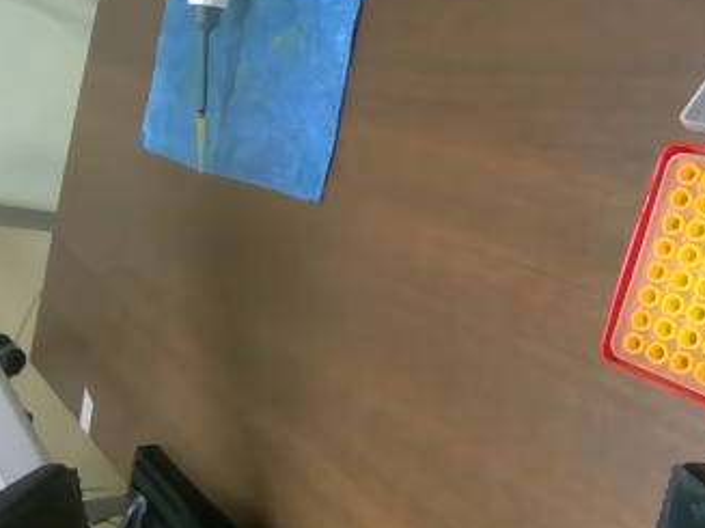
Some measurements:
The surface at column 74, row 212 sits 83.4 cm from the camera.
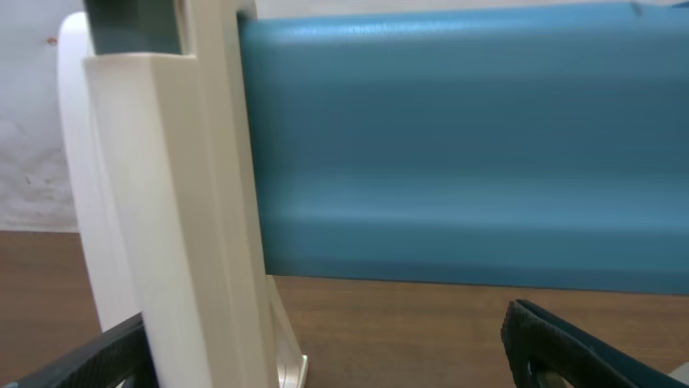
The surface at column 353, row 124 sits 8.6 cm from the camera.
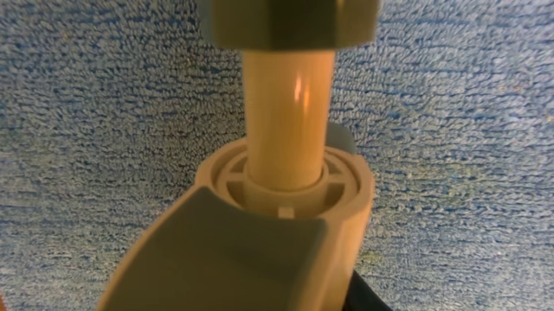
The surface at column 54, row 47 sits 9.7 cm from the camera.
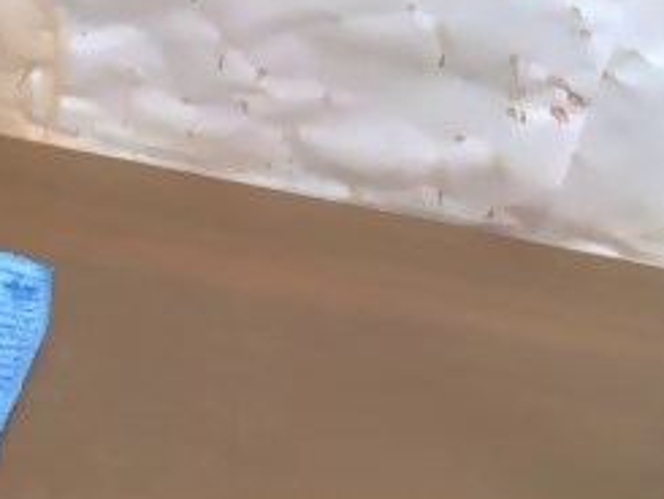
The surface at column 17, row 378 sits 37.3 cm from the camera.
